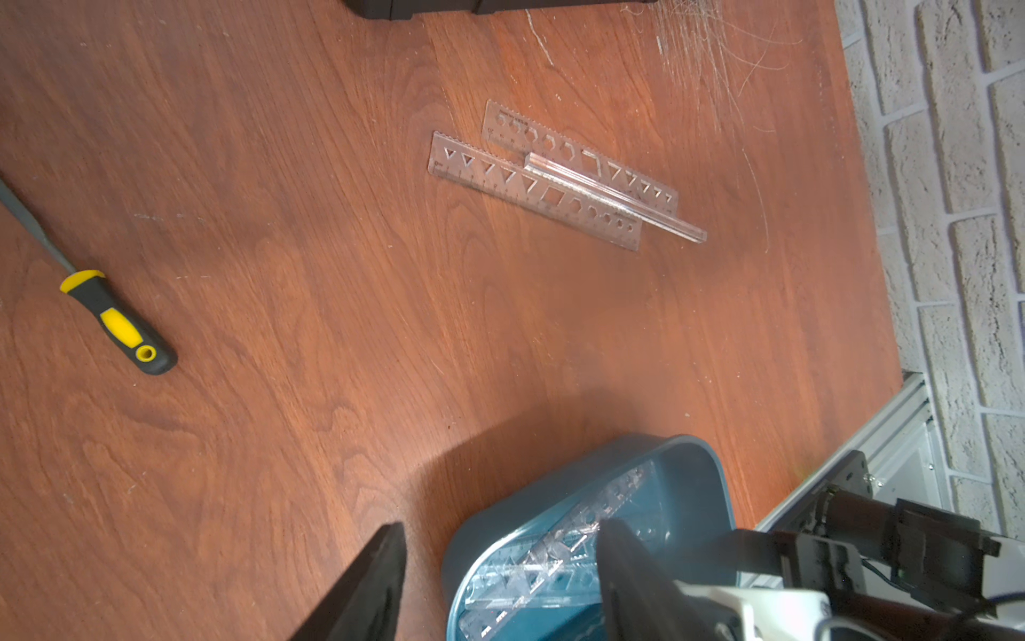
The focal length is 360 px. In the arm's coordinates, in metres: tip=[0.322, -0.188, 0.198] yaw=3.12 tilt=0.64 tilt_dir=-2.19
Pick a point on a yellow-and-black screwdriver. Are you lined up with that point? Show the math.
Yellow-and-black screwdriver: at (118, 325)
Spot straight below the gripper: (410, 410)
Offset right in the picture ≈ -0.157 m
Offset up in the picture ≈ 0.057 m
Picture right, in the arm's axes = (cos(yaw), sin(yaw)) = (cos(3.12), sin(3.12)) = (-1.000, 0.022)
Picture up, in the arm's axes = (-sin(yaw), cos(yaw)) = (-0.022, -1.000)
Move = offset right × picture right + offset up × picture up = -0.157 × (-1.000, 0.022) + 0.057 × (-0.022, -1.000) = (0.156, -0.060) m
Target = tip + move = (0.322, -0.188) + (0.156, -0.060) = (0.478, -0.248) m
Length of the move = √(0.156² + (-0.060)²) = 0.167 m
Lined up (within 0.02 m)? 0.167 ≥ 0.02, so no
